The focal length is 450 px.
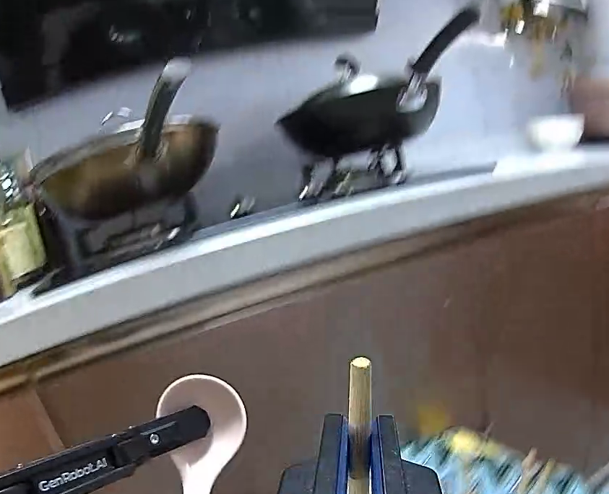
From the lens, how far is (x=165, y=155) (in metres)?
0.611

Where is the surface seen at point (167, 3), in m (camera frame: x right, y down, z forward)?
(-0.299, -0.521, 0.812)

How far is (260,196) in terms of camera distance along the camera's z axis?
1.052 meters

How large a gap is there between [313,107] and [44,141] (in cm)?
62.5

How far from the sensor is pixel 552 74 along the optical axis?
4.252 feet

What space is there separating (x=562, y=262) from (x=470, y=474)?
1.241ft

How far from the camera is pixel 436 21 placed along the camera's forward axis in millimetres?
1154

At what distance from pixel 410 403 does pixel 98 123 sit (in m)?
0.866

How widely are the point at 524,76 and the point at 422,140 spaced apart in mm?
487

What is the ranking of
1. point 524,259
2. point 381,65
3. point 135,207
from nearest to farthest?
point 524,259 → point 135,207 → point 381,65

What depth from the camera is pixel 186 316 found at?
17.94 inches

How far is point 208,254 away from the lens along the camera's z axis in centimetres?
45.4

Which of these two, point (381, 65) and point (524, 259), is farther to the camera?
point (381, 65)

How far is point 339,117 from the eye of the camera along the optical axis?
72.1 cm

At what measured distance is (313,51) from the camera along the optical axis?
1.053m

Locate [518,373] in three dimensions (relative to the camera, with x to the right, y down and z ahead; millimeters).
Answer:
(339, 197, 630)

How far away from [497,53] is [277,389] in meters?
1.241

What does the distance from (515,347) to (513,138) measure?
34.61 inches

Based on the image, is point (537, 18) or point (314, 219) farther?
point (537, 18)

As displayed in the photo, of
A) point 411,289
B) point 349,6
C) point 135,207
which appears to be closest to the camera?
point 411,289

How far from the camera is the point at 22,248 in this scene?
65.5cm

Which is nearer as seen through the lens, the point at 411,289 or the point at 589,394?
the point at 411,289

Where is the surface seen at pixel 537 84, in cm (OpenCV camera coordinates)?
(74.9, -57.4, 128.0)
